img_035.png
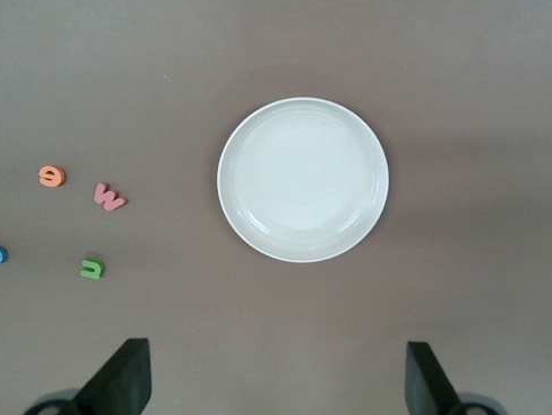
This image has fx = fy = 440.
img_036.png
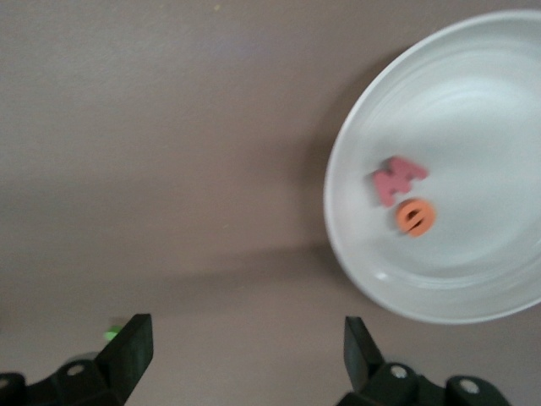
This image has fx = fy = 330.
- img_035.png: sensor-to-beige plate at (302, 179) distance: 52.1 centimetres
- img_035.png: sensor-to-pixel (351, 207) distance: 52.7 centimetres
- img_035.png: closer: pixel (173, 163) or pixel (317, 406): pixel (173, 163)
